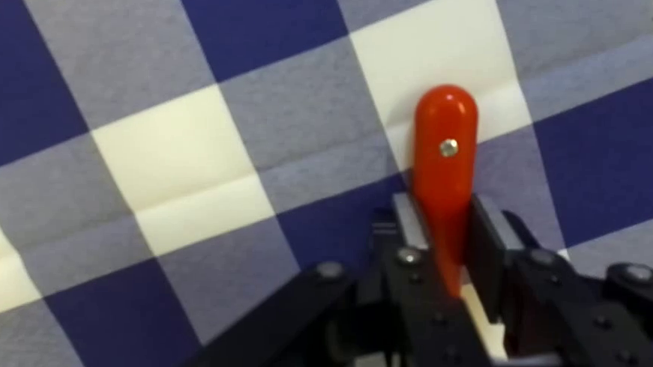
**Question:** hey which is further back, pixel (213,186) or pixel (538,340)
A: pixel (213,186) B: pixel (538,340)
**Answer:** A: pixel (213,186)

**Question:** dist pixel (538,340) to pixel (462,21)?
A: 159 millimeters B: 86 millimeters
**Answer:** B: 86 millimeters

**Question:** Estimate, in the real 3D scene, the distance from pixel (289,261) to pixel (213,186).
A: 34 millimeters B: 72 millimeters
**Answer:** A: 34 millimeters

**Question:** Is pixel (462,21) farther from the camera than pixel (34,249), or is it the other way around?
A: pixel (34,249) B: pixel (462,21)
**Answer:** A: pixel (34,249)

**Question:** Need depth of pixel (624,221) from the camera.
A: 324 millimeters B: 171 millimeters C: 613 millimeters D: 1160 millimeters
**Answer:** B: 171 millimeters

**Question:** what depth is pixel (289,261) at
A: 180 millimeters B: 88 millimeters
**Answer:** A: 180 millimeters

